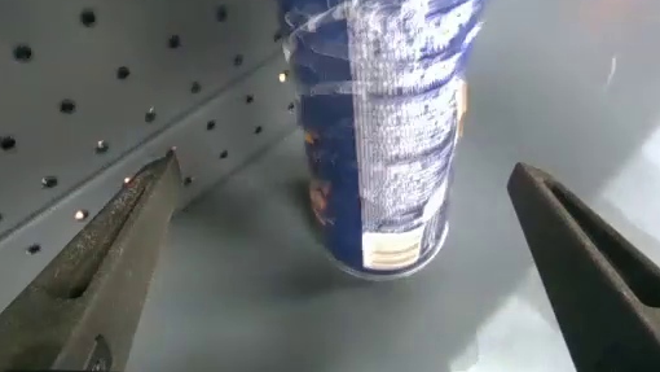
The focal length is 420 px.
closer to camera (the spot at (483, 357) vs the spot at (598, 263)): spot at (598, 263)
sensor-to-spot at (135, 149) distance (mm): 194
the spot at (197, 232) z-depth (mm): 224
